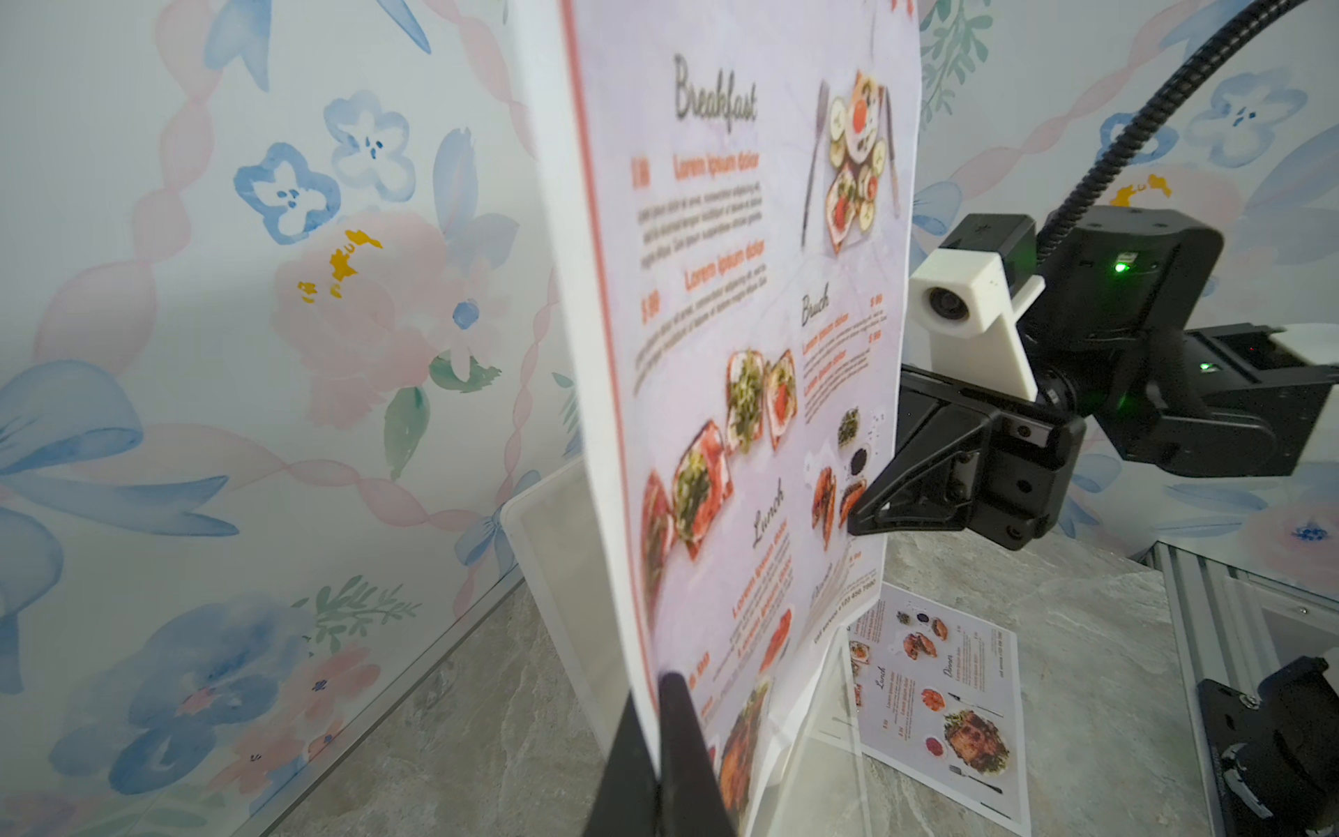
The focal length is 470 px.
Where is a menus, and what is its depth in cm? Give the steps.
Pixel: (932, 660)
Opposite edges: (859, 716), (1021, 704)
Apparent size = √((1021 - 859)² + (716 - 704)²) = 162 px
Physical size ≈ 18.0 cm
Distance from the camera = focal length × physical size / apparent size = 470 × 18.0 / 162 = 52.2 cm
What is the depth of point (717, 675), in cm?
12.5
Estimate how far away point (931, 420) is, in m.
0.239
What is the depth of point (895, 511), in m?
0.230
